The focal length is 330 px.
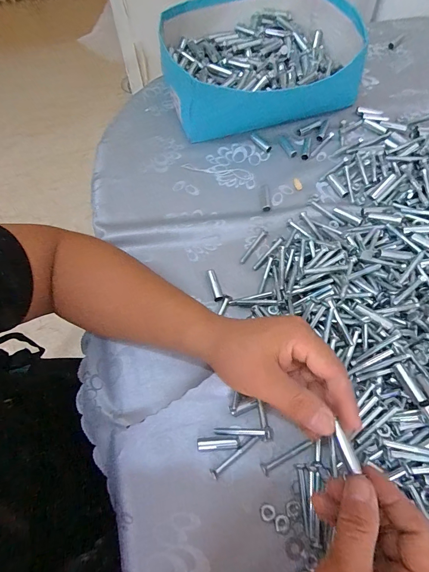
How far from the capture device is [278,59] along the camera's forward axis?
20.28 inches

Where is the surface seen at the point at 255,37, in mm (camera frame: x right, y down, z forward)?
(67, -407, 535)

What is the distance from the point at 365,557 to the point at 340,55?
676mm

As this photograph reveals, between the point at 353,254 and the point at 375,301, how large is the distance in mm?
61

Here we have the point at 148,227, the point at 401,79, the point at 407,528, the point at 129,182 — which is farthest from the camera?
the point at 401,79

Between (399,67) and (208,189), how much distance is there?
430 mm

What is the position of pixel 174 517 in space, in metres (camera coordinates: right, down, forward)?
(-0.037, 0.212, 0.300)

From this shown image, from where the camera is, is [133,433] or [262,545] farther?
[133,433]

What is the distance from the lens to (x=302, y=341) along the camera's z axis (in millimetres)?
254

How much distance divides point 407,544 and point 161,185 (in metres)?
0.46

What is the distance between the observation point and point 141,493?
309mm

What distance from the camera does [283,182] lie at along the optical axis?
467 millimetres

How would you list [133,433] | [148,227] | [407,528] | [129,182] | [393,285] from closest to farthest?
[407,528] < [133,433] < [393,285] < [148,227] < [129,182]

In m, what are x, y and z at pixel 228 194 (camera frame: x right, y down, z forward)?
(0.020, -0.129, 0.462)

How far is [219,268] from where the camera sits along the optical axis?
40.9 cm

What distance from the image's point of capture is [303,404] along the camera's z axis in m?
0.24

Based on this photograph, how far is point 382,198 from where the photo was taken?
0.44m

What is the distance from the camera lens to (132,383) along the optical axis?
35.3 centimetres

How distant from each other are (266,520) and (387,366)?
18.5 centimetres

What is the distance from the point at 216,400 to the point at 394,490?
168 mm

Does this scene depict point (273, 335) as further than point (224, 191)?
No

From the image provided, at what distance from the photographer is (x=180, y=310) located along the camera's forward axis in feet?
0.99
